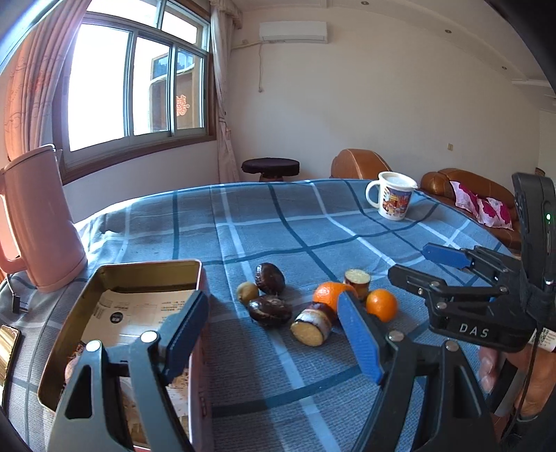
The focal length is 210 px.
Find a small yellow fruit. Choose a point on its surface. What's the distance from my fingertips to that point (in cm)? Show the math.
Where the fingertips would meet: pixel (271, 293), depth: about 13.1 cm
Small yellow fruit: pixel (247, 291), depth: about 22.5 cm
Forward = object depth - fingertip depth = 22.5 - 13.1 = 9.4 cm
Right of the fingertips: about -2.6 cm
Down from the fingertips: about 2.3 cm
Straight-line distance = sqrt(forward^2 + right^2 + down^2) = sqrt(9.4^2 + (-2.6)^2 + 2.3^2) = 10.0 cm
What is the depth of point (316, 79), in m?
1.935
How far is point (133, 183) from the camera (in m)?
1.166
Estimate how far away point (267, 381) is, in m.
0.152
